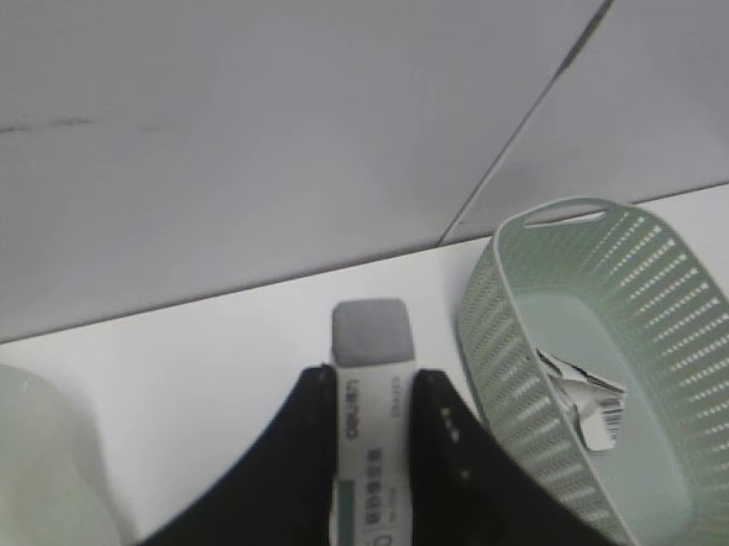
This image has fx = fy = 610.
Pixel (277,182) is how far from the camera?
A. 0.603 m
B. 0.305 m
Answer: B. 0.305 m
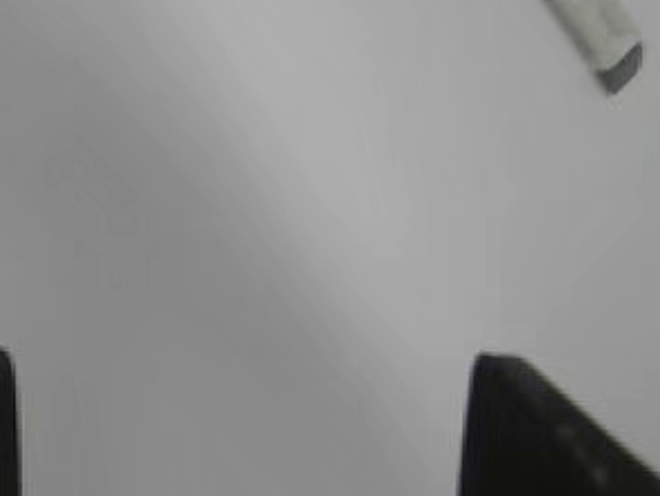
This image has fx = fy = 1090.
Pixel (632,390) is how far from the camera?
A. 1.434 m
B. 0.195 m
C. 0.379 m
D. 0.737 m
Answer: C. 0.379 m
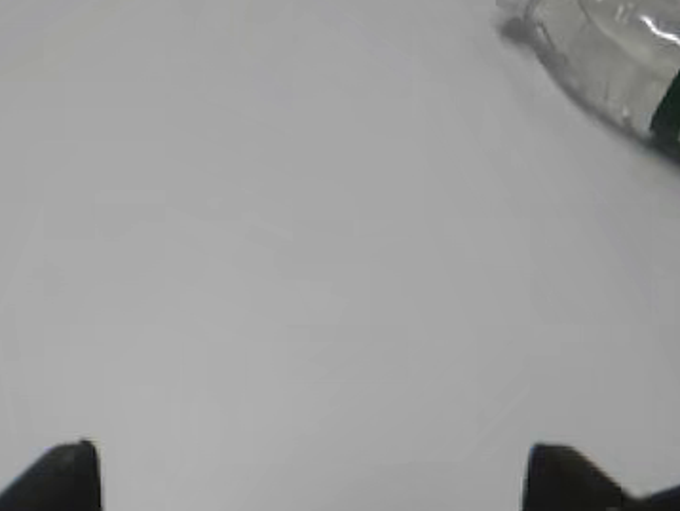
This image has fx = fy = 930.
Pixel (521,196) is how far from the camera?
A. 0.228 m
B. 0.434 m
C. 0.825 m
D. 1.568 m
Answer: B. 0.434 m
